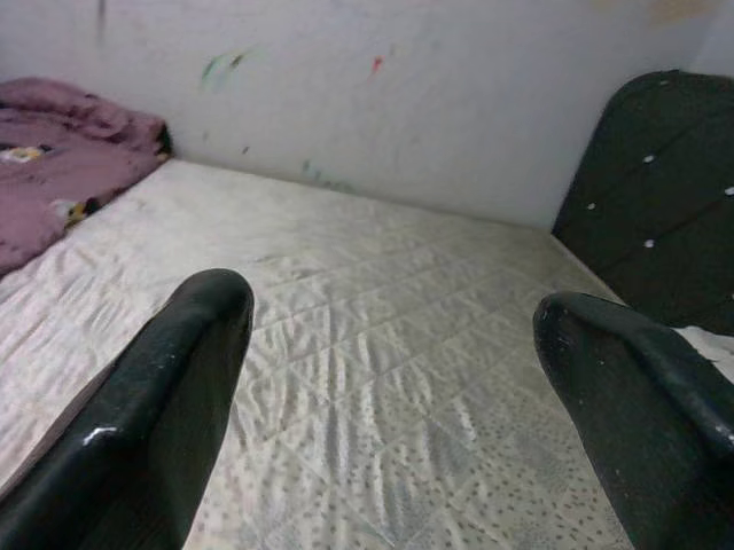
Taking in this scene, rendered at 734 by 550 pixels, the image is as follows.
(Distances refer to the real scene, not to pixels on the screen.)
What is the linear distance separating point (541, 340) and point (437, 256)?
43.86 inches

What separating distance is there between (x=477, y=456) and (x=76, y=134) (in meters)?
1.267

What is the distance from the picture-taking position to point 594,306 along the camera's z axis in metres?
0.087

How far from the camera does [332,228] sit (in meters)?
1.202

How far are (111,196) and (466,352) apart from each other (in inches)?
33.35

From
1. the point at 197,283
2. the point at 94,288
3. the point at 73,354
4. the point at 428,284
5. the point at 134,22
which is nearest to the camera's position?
the point at 197,283

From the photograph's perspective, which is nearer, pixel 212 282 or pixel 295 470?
pixel 212 282

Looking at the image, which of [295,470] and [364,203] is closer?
[295,470]

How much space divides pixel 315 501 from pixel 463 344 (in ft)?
1.447

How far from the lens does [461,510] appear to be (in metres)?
0.554

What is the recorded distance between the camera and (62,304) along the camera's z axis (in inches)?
28.03

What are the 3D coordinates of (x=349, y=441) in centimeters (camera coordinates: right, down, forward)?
(-2.5, 21.8, 60.3)

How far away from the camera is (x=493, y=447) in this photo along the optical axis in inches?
25.90

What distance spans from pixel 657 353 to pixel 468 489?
1.905 ft

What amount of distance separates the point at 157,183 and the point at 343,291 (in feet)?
2.003

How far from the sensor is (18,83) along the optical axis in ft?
4.084

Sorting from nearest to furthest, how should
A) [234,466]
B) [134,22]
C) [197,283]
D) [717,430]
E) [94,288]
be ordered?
1. [717,430]
2. [197,283]
3. [234,466]
4. [94,288]
5. [134,22]

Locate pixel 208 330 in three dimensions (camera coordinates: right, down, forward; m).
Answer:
(-0.026, 0.009, 0.076)

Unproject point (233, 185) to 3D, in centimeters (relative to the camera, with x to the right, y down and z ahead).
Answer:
(-38.0, -24.9, 130.8)

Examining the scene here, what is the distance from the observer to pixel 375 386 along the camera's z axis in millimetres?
708

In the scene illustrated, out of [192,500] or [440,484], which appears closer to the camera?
[192,500]

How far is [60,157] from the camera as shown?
3.632 ft

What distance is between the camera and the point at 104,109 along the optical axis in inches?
49.39
